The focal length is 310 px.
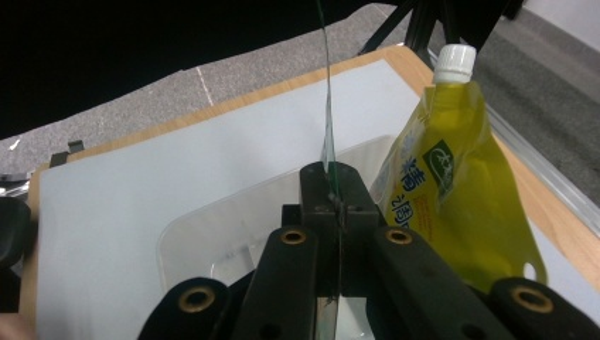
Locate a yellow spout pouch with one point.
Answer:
(453, 191)

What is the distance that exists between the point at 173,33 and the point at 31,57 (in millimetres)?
426

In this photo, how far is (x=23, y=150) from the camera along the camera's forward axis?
127.3 cm

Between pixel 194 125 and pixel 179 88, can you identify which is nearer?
pixel 194 125

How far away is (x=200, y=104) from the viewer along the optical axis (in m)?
1.353

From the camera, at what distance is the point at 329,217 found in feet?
0.265

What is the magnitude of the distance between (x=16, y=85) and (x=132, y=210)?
1004 millimetres

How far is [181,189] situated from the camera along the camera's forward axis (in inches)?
14.58

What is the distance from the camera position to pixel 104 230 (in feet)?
1.140

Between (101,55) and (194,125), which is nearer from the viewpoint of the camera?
(194,125)

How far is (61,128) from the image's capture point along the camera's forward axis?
132.2 cm

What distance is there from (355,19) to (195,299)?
174.2cm

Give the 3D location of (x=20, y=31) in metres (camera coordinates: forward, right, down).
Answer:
(0.879, -0.800, -0.395)

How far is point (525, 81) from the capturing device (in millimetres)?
1293

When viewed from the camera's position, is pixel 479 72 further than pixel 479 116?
Yes

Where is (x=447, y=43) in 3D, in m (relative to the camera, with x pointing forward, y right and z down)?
(1.248, 0.606, -0.515)

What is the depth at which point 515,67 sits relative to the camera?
133.9 centimetres

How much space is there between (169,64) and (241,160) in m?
0.982

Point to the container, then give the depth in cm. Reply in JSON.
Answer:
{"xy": [212, 234], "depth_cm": 28.1}
